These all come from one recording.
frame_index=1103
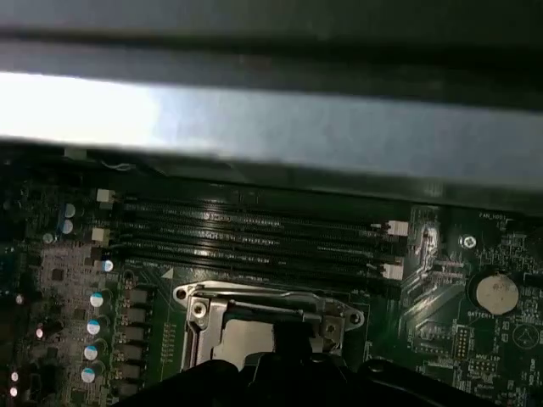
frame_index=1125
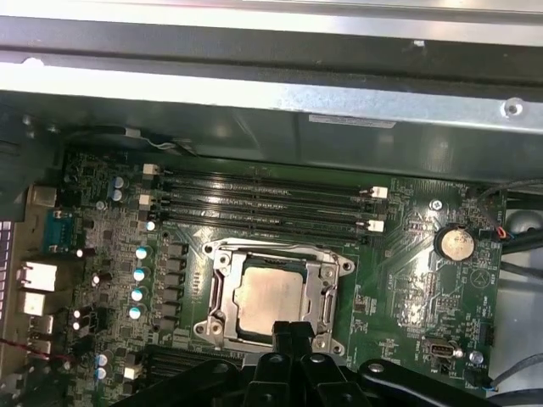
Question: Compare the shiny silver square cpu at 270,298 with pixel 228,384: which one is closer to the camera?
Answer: Pixel 228,384, by the look of it.

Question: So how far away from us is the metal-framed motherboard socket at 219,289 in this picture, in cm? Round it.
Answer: About 23 centimetres.

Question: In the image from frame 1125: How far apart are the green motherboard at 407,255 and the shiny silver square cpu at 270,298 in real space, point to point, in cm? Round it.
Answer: I get 9 centimetres.

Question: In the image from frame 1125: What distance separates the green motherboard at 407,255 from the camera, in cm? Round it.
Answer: 22 centimetres.

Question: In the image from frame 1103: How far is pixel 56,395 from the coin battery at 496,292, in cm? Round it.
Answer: Best guess: 25 centimetres.

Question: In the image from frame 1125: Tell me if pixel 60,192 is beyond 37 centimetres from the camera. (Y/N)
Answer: N

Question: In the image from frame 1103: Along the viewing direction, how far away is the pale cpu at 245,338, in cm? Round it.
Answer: About 17 centimetres from the camera.

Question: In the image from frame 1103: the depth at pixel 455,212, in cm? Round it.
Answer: It's about 17 centimetres away.

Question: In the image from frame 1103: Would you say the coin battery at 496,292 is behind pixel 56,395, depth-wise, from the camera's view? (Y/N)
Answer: N

